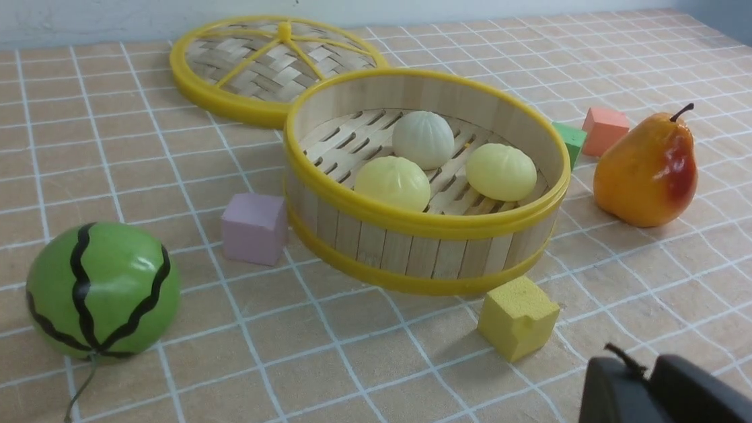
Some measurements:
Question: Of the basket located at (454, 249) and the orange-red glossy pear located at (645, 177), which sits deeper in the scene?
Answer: The orange-red glossy pear is farther.

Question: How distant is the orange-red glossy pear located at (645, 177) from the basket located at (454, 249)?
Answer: About 18.8 cm, straight-line.

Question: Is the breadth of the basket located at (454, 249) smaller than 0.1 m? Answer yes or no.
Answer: No.

